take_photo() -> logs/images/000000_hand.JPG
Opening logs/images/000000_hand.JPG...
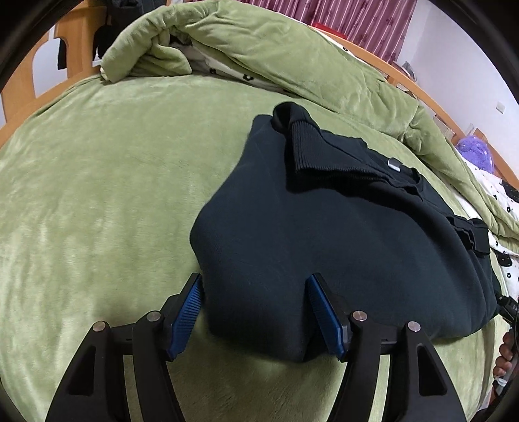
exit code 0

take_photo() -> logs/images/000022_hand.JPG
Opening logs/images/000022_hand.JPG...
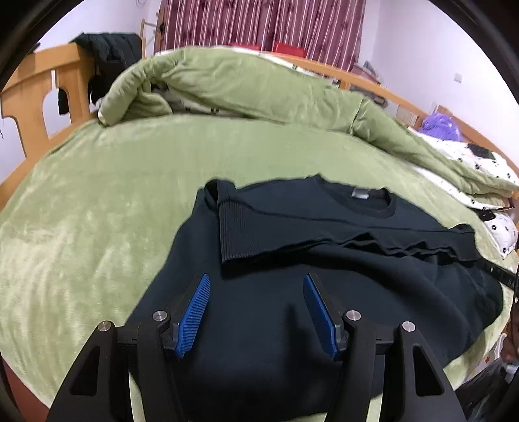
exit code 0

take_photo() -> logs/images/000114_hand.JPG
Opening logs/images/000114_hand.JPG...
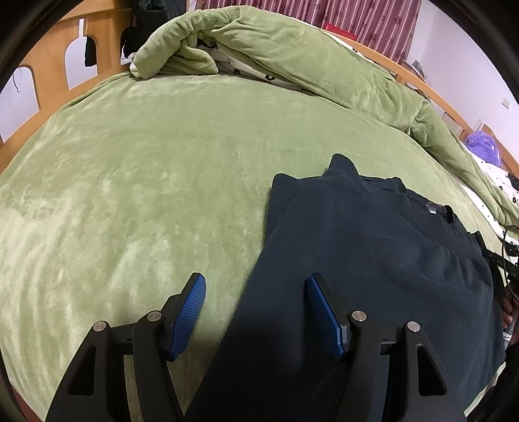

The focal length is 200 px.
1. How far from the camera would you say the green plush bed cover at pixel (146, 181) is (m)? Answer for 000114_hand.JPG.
Approx. 0.174 m
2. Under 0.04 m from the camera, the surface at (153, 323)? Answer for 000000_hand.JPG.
No
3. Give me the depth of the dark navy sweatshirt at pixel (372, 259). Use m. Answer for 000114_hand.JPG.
Approx. 0.140 m
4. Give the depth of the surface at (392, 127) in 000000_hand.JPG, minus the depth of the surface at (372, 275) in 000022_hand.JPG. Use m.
0.269 m
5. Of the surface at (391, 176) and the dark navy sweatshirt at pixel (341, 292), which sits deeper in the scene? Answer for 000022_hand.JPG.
The surface at (391, 176)
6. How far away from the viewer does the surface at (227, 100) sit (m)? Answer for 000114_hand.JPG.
Approx. 0.323 m
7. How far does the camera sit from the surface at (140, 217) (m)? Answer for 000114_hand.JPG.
Approx. 0.149 m
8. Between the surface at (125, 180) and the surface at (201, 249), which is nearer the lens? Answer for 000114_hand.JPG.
The surface at (201, 249)
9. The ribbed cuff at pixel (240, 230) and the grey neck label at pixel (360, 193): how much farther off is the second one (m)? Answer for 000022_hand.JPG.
Approx. 0.163 m
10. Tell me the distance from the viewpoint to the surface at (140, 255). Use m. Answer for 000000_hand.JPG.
Approx. 0.120 m
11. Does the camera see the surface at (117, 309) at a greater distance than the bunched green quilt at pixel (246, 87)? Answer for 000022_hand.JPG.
No
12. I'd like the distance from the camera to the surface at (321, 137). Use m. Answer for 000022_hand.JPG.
Approx. 0.528 m
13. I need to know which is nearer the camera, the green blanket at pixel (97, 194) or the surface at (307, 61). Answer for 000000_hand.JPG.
The green blanket at pixel (97, 194)
